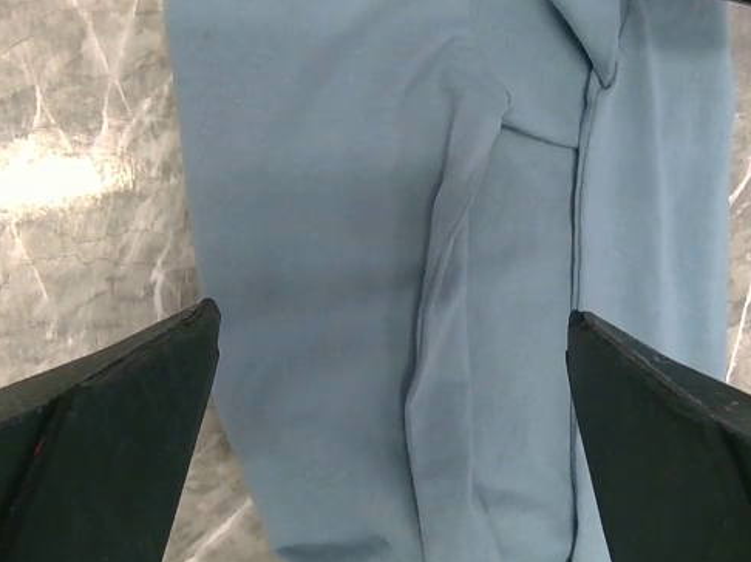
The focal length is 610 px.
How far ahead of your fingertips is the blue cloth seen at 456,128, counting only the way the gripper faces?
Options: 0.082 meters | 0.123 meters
0.123 meters
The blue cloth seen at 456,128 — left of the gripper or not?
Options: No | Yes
No
